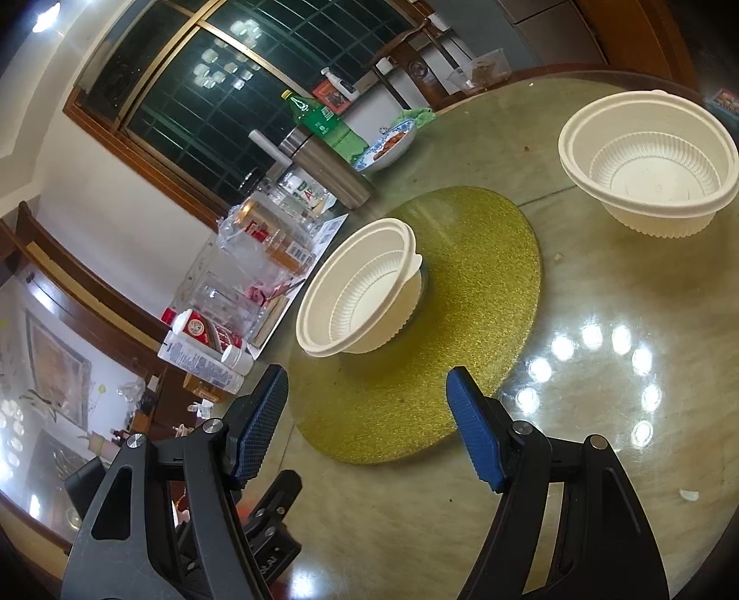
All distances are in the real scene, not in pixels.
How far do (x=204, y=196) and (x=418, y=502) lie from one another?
1802mm

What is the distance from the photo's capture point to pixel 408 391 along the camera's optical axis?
212mm

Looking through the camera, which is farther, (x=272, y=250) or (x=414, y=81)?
(x=414, y=81)

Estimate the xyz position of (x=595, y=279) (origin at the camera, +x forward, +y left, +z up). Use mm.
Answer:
(158, -167, 16)

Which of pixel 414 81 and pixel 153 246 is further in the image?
pixel 153 246

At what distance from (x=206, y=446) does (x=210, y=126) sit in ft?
6.234

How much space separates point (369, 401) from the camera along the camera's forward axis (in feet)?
0.766

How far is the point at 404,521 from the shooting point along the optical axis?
163mm

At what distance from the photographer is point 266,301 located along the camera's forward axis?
23.83 inches

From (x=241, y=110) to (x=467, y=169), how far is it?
64.04 inches

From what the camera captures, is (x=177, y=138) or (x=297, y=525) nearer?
(x=297, y=525)

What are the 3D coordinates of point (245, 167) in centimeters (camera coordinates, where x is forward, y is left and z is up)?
(149.4, 73.6, 81.7)

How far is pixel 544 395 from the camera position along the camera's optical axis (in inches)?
5.92

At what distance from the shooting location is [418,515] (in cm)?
16.0

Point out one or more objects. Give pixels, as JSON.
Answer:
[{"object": "bare table", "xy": [600, 415]}]

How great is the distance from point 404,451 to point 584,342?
0.145 m

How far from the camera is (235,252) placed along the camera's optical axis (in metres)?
0.499

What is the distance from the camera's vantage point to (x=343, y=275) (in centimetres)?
32.0
